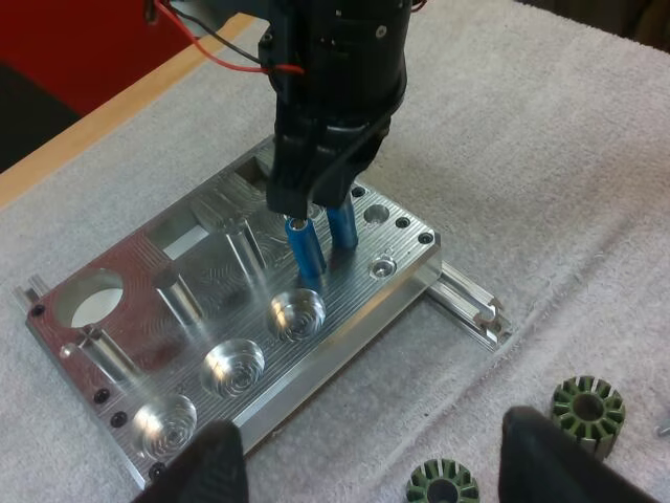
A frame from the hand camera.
> To move the small metal bracket at (473, 306) onto the spot where the blue cylinder at (300, 233) is, which way and how far in camera left/right, up/down and forward/back?
(A) right by 114 millimetres, then down by 48 millimetres, then back by 40 millimetres (B) left by 114 millimetres, then up by 48 millimetres, then back by 40 millimetres (C) left by 114 millimetres, then down by 48 millimetres, then back by 40 millimetres (D) right by 114 millimetres, then up by 48 millimetres, then back by 40 millimetres
B
> Would the small metal bracket at (473, 306) turn out narrow enough for fingers spreading to 10 millimetres?
(A) Yes (B) No
B
